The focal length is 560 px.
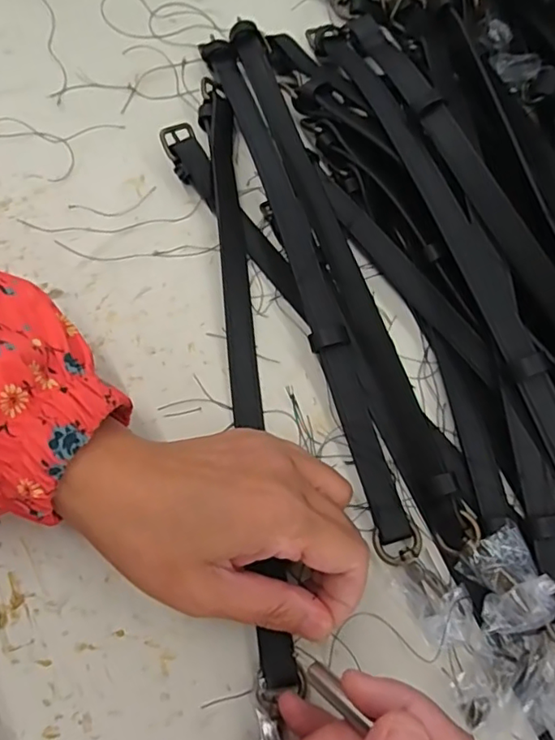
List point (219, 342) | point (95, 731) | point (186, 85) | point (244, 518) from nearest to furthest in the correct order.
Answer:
1. point (244, 518)
2. point (95, 731)
3. point (219, 342)
4. point (186, 85)

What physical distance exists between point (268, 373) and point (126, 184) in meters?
0.150

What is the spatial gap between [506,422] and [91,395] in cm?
19.7

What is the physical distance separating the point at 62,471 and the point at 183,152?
20.8cm

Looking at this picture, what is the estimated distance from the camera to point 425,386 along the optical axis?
306mm

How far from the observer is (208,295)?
1.055 ft

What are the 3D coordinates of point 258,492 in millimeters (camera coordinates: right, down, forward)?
(-8, 49, 224)

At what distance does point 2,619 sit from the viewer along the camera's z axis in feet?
0.844

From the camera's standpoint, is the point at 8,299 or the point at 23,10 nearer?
the point at 8,299

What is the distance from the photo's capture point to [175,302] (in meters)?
0.322

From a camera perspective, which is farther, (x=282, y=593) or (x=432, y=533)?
(x=432, y=533)

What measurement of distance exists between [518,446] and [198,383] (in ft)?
0.545

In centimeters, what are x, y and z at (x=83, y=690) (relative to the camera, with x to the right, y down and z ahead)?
(-8.8, 14.6, 25.1)

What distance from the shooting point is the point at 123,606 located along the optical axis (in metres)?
0.265

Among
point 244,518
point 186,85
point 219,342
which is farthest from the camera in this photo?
point 186,85

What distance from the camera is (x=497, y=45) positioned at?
0.359m

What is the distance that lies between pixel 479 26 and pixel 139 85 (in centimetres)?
22.0

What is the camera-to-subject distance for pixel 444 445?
11.44 inches

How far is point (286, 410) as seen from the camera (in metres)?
0.300

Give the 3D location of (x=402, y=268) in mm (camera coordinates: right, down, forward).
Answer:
(71, -58, 317)

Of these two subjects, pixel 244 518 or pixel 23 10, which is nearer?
pixel 244 518

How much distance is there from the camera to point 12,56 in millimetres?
375

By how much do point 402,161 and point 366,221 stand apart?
39 mm
